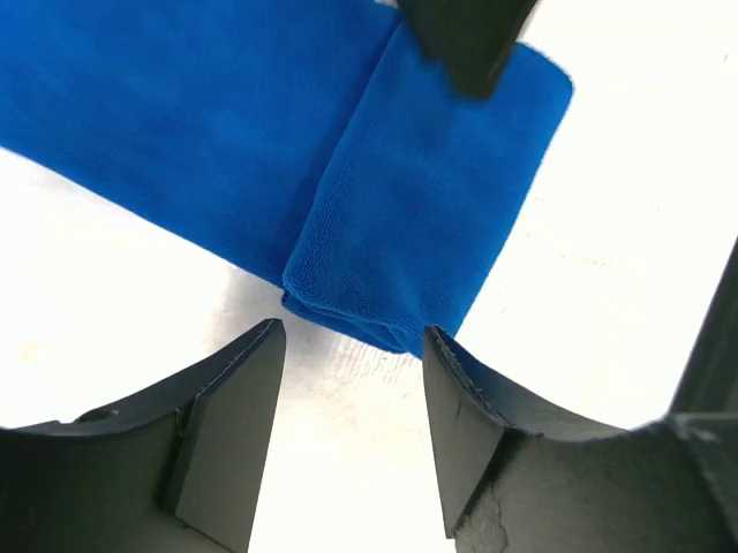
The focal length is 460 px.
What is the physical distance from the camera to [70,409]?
218mm

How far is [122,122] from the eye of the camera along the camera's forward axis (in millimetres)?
212

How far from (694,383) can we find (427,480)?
7.06 inches

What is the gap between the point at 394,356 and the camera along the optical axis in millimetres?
244

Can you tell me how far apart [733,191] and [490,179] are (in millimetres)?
178

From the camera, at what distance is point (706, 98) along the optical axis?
0.267m

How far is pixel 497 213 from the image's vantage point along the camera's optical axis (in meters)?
0.216

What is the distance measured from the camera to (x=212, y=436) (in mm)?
86

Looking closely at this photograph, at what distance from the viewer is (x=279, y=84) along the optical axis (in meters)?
0.221

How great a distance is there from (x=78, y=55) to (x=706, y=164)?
0.345 metres

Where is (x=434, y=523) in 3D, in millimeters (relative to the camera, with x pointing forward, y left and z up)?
(255, -38, -137)

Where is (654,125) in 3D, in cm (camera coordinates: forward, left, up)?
(26.2, -16.8, 9.2)

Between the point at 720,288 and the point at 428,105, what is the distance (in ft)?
0.724

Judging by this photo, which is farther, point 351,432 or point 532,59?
point 351,432

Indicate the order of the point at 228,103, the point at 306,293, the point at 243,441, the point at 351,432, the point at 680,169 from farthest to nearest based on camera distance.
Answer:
the point at 680,169 → the point at 351,432 → the point at 228,103 → the point at 306,293 → the point at 243,441

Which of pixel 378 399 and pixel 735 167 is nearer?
pixel 378 399

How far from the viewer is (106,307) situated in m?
0.218

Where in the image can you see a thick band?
(404, 219)
